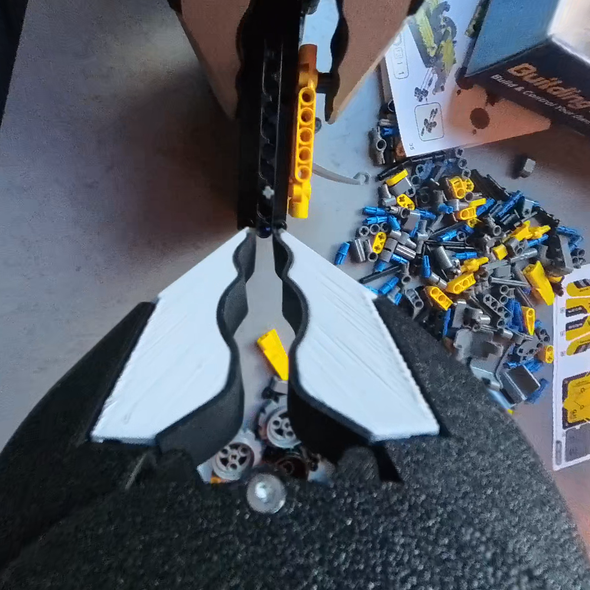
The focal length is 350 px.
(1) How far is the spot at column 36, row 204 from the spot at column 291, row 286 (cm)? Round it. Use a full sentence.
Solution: The spot at column 36, row 204 and the spot at column 291, row 286 are 18cm apart.
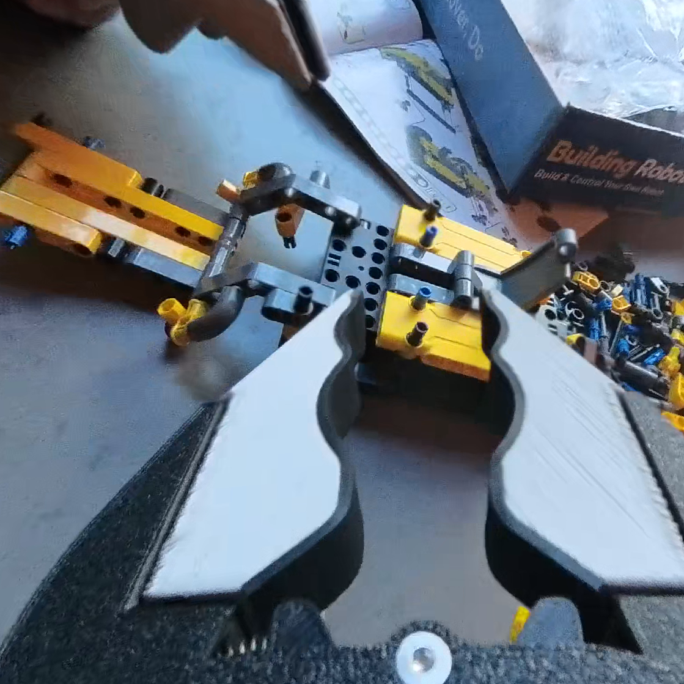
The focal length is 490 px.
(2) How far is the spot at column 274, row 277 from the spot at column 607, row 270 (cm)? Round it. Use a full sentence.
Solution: The spot at column 274, row 277 and the spot at column 607, row 270 are 21cm apart.
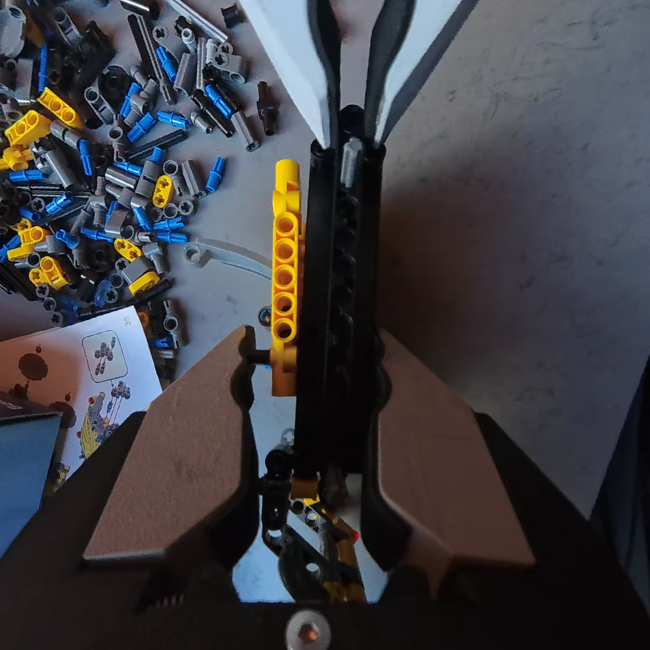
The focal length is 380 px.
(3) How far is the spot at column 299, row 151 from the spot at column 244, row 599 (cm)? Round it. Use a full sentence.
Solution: The spot at column 299, row 151 and the spot at column 244, row 599 are 22cm apart.
